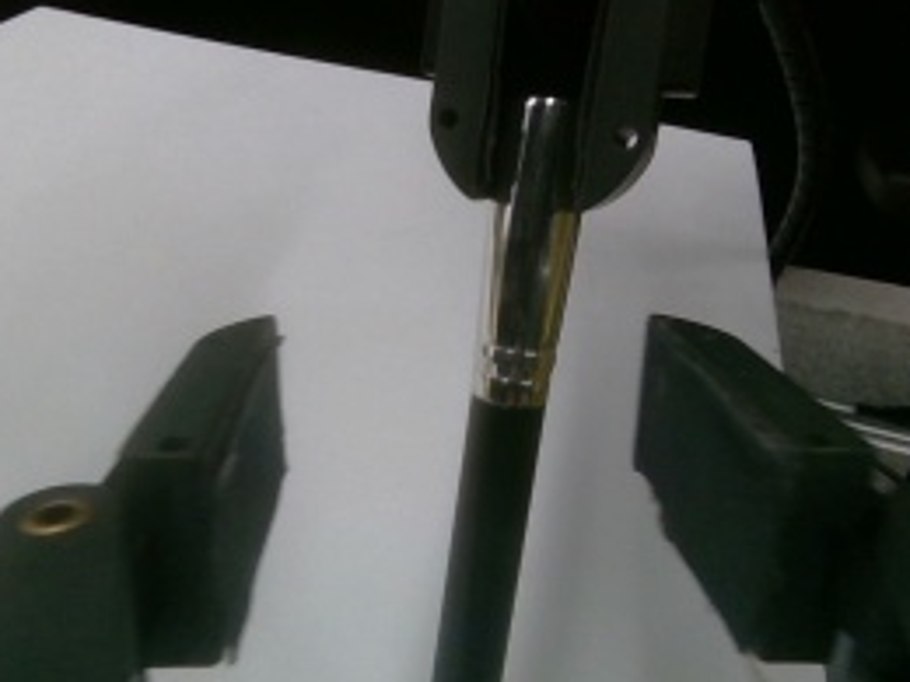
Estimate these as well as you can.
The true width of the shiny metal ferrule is 0.5 inches.
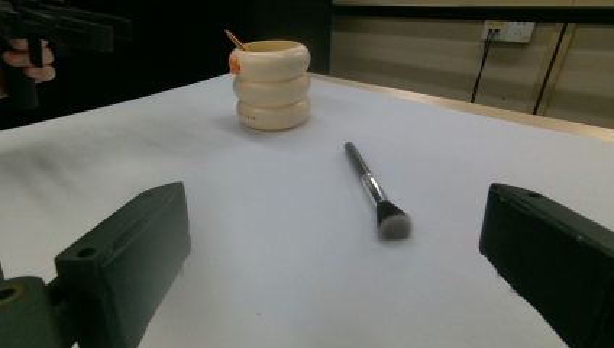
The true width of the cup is 3.7 inches.
